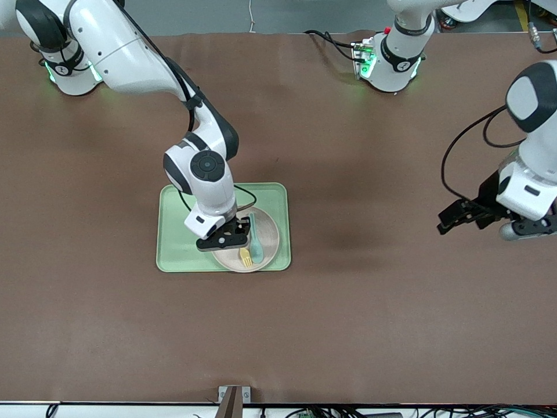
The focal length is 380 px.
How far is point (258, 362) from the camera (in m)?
0.992
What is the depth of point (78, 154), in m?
1.230
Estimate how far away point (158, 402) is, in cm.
96.9
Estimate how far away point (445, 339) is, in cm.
100.6
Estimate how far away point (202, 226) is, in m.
0.856
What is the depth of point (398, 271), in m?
1.070
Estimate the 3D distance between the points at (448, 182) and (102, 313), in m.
1.081
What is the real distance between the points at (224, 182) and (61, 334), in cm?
64.9
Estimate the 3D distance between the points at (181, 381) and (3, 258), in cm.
62.3
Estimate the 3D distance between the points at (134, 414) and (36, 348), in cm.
31.5
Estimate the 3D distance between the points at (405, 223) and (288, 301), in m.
0.420
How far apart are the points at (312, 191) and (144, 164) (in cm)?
53.2
